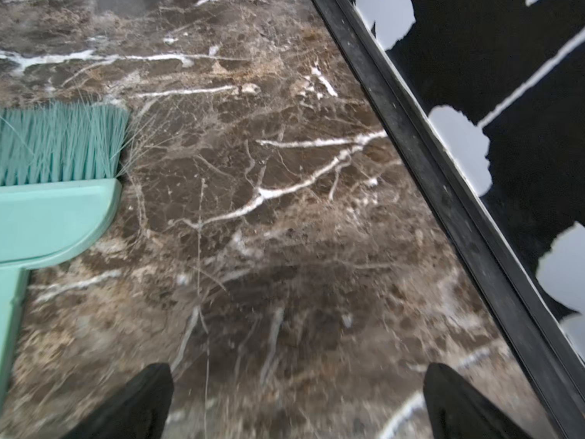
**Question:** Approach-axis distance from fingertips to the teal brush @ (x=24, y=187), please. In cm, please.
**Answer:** 10.3 cm

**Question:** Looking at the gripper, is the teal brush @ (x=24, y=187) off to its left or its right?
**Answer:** left

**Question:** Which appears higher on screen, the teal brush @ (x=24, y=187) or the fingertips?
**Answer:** the teal brush @ (x=24, y=187)

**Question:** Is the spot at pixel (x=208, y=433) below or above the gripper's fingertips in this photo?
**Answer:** below

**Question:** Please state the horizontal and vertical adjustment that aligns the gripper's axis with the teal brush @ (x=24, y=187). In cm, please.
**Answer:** 18.5 cm to the left; 3.1 cm up

